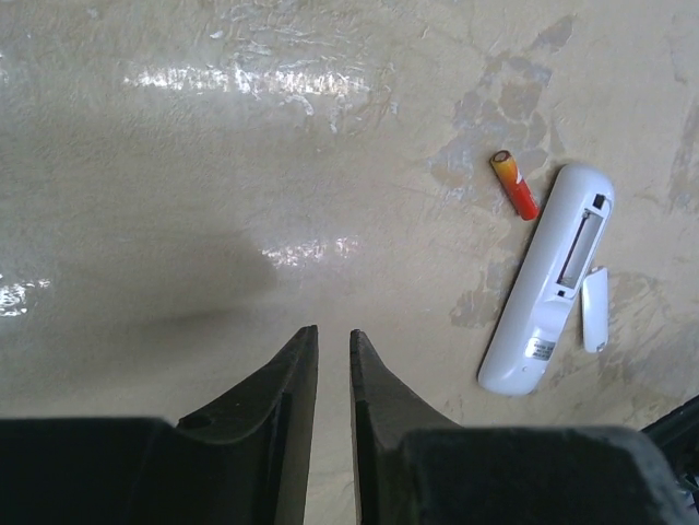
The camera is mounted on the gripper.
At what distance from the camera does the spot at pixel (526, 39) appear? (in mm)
209 mm

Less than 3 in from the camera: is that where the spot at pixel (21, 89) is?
No

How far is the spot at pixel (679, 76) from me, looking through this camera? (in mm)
281 mm

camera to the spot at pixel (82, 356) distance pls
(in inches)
5.8 in

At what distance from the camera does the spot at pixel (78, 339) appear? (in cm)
14.6 cm

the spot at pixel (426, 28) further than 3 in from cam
Yes

